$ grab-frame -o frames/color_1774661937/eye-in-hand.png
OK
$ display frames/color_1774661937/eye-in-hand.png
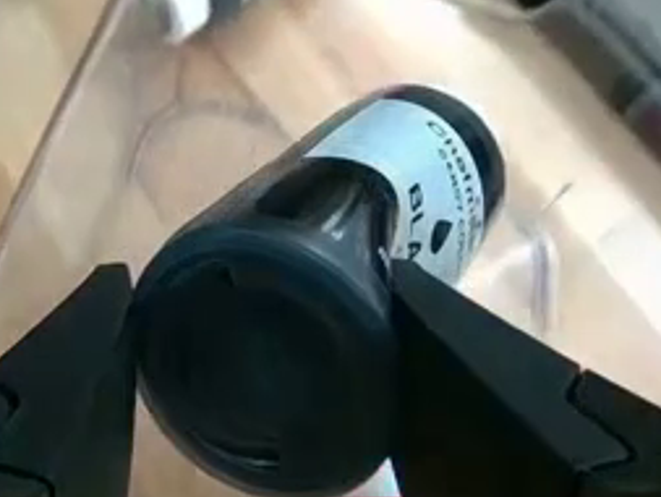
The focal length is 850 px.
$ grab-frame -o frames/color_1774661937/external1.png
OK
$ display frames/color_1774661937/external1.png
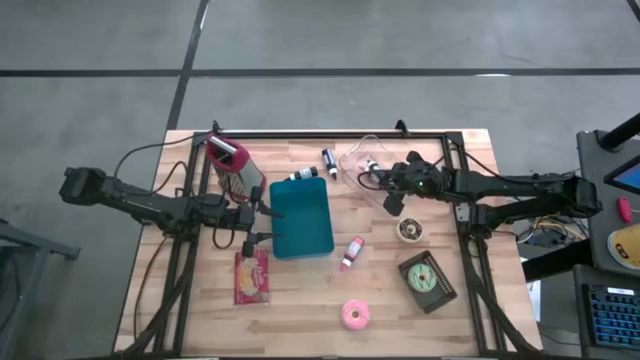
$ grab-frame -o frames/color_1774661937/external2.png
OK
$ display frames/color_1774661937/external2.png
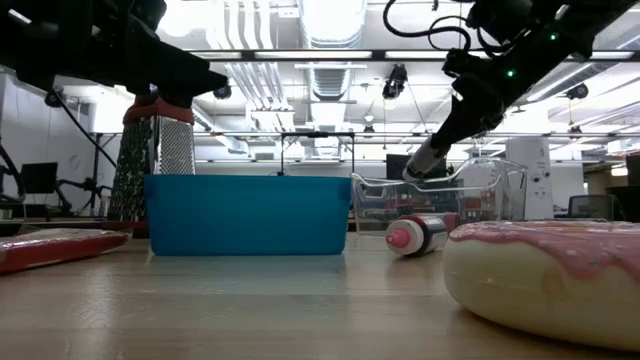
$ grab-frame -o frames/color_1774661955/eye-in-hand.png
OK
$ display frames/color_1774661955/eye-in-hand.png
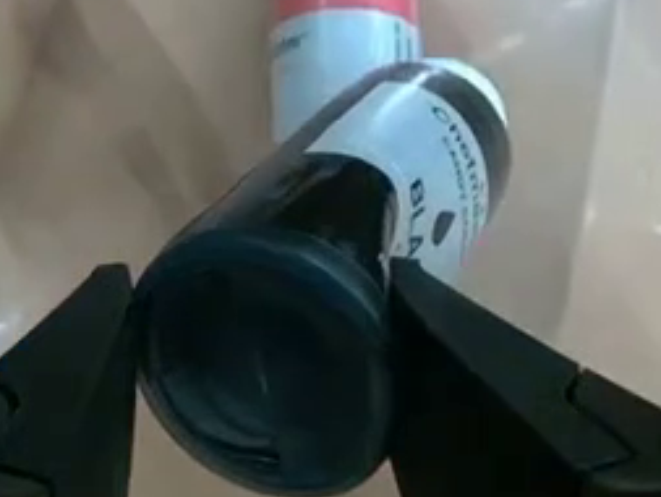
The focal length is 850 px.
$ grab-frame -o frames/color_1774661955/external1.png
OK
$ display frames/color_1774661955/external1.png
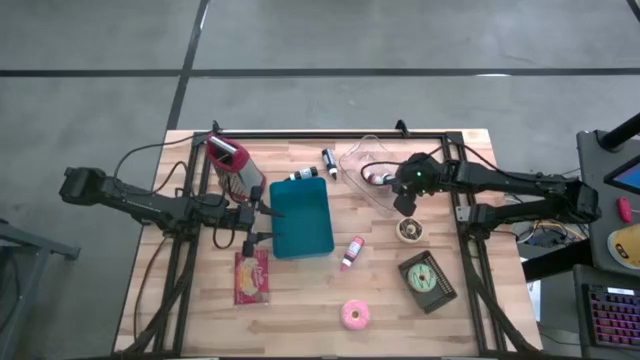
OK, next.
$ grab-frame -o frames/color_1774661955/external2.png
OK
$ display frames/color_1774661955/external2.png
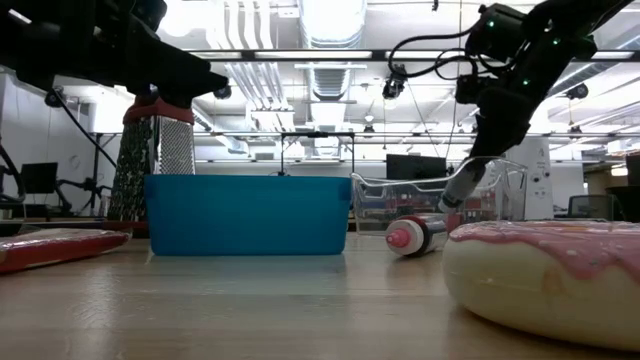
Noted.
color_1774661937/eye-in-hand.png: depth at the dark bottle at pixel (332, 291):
90mm
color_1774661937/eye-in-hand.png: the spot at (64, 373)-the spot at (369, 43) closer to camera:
the spot at (64, 373)
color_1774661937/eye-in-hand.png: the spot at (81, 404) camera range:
69mm
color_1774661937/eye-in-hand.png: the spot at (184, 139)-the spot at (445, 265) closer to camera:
the spot at (445, 265)
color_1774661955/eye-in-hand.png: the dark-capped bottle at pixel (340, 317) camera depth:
92mm
